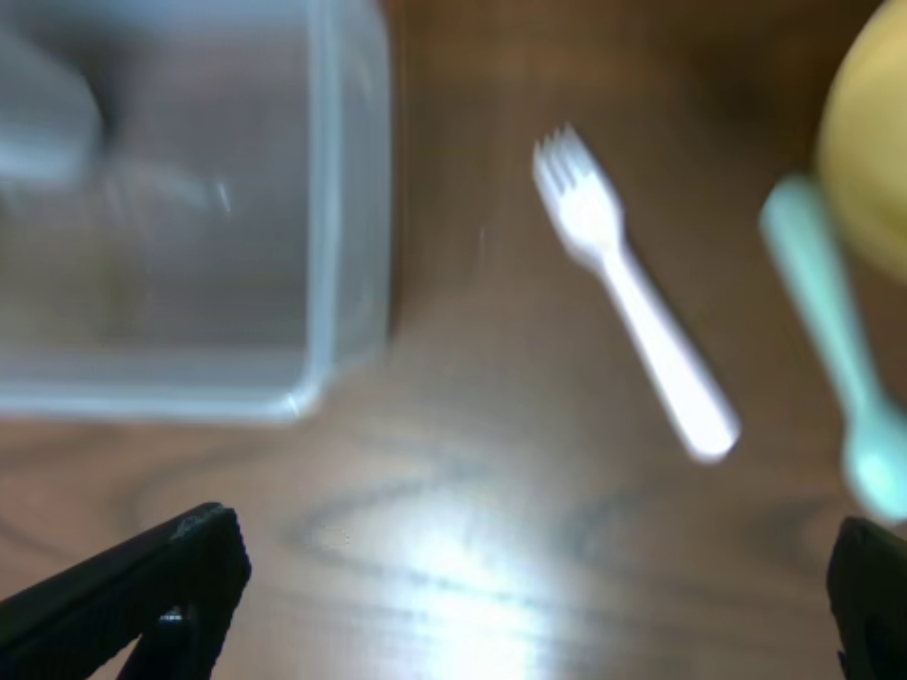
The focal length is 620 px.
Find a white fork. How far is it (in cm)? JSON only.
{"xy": [581, 199], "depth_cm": 28.1}
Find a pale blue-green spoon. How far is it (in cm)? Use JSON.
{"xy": [892, 469], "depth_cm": 26.9}
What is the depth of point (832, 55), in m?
0.268
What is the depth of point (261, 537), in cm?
31.4
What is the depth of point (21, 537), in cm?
33.1
